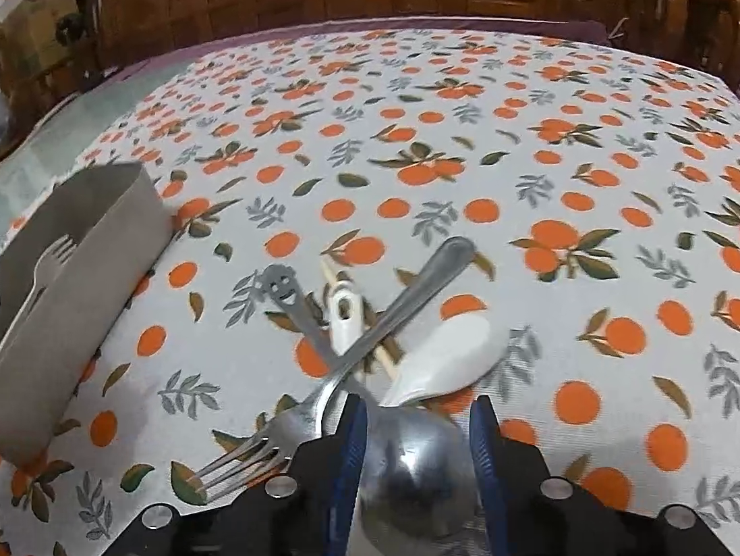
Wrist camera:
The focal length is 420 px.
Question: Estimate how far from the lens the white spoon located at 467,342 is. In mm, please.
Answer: 168 mm

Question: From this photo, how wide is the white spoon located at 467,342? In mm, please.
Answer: 24 mm

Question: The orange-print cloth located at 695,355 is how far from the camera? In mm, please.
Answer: 168 mm

